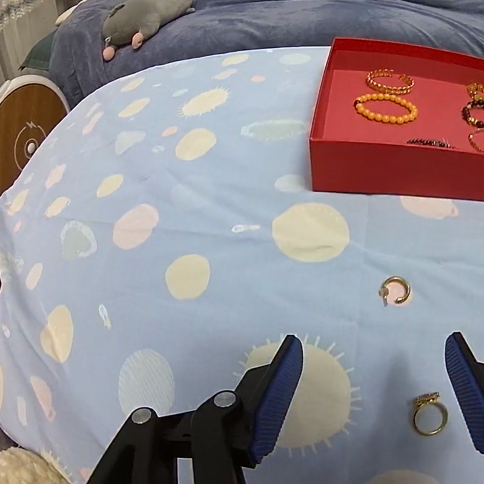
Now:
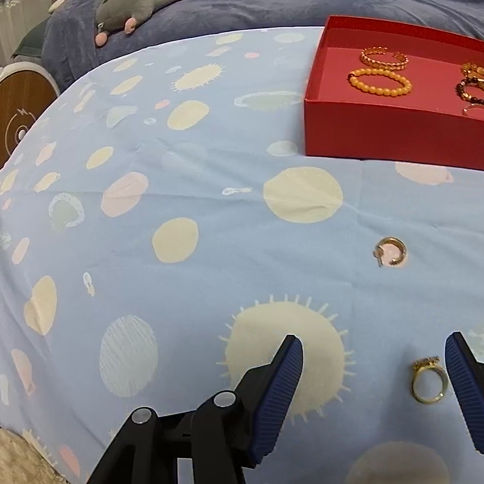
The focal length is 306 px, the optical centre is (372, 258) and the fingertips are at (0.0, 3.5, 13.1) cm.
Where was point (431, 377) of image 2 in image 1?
[432, 411]
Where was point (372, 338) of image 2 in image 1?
[376, 375]
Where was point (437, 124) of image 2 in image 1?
[442, 160]
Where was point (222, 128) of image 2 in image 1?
[230, 159]
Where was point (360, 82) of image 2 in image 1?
[366, 110]
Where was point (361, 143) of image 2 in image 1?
[367, 179]
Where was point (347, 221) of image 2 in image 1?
[353, 260]
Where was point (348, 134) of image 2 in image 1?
[353, 172]
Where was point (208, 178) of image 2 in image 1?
[217, 214]
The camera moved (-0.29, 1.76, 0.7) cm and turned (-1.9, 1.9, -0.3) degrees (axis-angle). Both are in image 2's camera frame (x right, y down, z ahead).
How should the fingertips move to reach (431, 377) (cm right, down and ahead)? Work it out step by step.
Same point in image 1: (432, 411)
Lens distortion: too large to triangulate
Depth by eye ≈ 14.6 cm
Right of the camera ≈ 3.0 cm
Down from the camera ≈ 6.1 cm
Offset = (right, down, depth) - fingertips = (3.0, 6.1, 14.6) - (0.0, 3.5, 13.1) = (3.0, 2.6, 1.5) cm
Is that point where the fingertips would close? no
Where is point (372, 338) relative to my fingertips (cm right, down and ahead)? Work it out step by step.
Same point in image 1: (376, 375)
Lens distortion: too large to triangulate
Depth by eye ≈ 15.3 cm
Right of the camera = (x - centre x) · depth / focal length = (372 - 372) · 15.3 / 306 = 0.0 cm
Down from the camera = (y - centre y) · depth / focal length = (338 - 258) · 15.3 / 306 = 4.0 cm
Offset = (right, down, depth) - fingertips = (0.0, 4.0, 15.3) - (0.0, 3.5, 13.1) = (0.0, 0.5, 2.2) cm
Is that point where the fingertips would close? no
